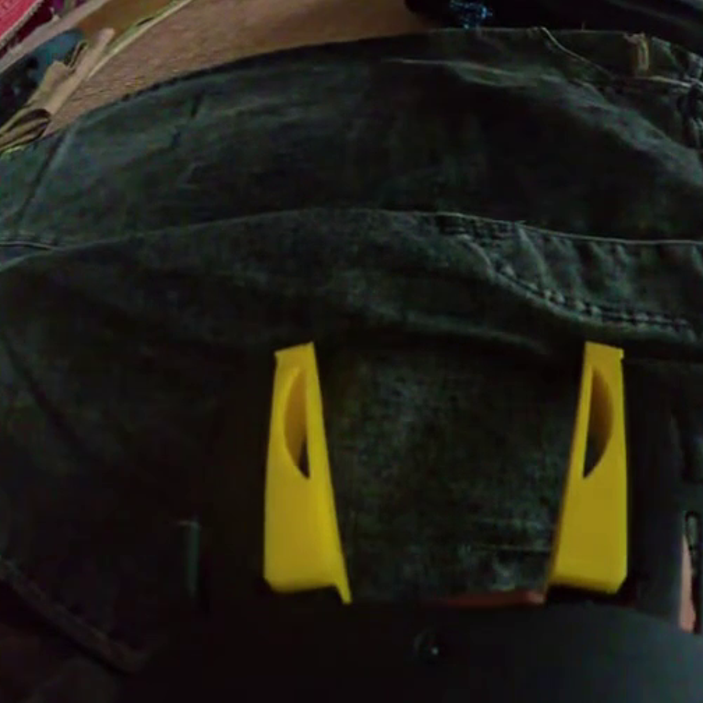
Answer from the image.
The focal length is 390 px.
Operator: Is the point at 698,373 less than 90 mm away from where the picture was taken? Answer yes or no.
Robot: no
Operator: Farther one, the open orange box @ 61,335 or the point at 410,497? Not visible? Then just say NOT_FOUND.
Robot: NOT_FOUND
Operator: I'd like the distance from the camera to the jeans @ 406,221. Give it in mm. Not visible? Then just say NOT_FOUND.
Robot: 219 mm from the camera.
